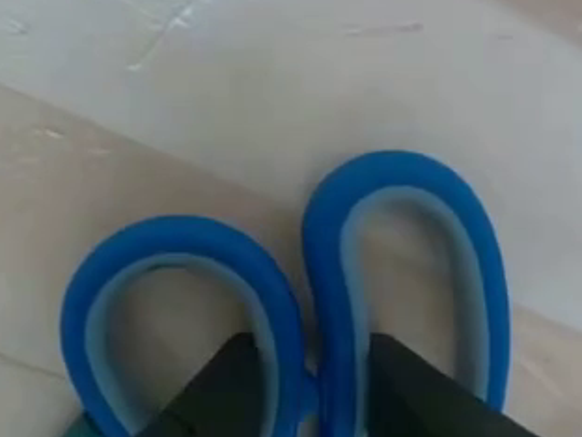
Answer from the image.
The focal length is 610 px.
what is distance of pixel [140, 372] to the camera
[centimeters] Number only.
9.9
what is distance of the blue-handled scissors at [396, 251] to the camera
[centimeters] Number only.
10.3
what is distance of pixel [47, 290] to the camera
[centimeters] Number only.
9.3
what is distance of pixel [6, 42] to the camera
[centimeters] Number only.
8.6
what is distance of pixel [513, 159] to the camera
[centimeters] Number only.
10.3
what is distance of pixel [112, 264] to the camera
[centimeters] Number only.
9.1
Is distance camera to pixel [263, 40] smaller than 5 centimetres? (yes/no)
no
